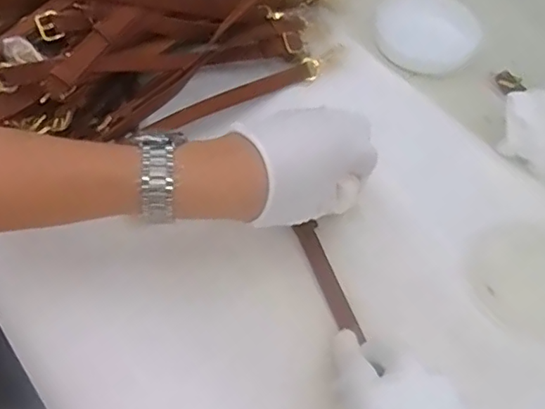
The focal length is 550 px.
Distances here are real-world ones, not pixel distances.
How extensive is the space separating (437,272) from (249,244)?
0.164m

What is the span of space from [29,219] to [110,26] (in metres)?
0.203

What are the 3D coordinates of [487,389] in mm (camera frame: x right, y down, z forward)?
(170, 146, 430)

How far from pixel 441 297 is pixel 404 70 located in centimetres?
26.1

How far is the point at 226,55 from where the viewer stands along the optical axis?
1.755 feet

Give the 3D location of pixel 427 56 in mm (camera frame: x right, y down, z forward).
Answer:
(168, -160, 601)

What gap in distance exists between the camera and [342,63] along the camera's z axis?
1.904ft

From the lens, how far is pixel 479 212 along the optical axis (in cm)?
50.0

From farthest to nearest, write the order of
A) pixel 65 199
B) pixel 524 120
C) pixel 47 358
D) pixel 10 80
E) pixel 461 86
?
pixel 461 86 > pixel 524 120 > pixel 10 80 > pixel 47 358 > pixel 65 199

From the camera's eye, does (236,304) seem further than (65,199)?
Yes

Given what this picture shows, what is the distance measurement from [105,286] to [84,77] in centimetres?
17.9

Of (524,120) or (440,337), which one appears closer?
(440,337)

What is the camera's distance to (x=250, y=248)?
1.475 ft

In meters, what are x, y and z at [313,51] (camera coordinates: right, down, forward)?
(0.043, -0.162, 0.586)

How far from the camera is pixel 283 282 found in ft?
1.441

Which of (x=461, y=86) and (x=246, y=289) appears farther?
(x=461, y=86)

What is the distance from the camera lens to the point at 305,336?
417 mm

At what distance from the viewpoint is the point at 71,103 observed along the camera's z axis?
46.2cm

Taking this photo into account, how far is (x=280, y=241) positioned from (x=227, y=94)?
0.539ft

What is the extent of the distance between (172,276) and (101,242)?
61 mm

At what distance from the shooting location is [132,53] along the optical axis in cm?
49.6

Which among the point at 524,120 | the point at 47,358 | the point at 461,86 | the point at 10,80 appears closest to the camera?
the point at 47,358

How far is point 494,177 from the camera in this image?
523 mm
